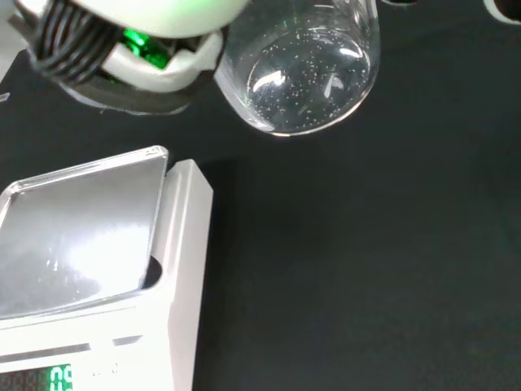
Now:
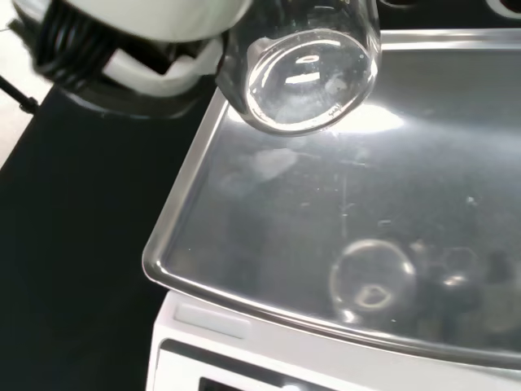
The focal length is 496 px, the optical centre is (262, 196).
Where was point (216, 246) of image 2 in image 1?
out of view
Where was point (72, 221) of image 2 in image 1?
out of view
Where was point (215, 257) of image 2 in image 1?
out of view
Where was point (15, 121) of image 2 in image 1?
out of view
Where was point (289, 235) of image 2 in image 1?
[28, 278]
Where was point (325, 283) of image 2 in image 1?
[44, 294]
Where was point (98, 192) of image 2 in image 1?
out of view
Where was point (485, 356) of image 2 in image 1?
[110, 296]
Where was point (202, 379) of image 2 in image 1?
out of view
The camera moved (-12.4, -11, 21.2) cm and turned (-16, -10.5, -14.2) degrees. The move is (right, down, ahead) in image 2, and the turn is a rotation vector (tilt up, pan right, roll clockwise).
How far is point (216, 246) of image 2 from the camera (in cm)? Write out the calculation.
Match in image 1: out of view, so can't triangulate
Depth by eye ≈ 23.7 cm
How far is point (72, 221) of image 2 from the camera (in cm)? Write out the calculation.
Match in image 1: out of view, so can't triangulate
Depth by eye ≈ 38.0 cm
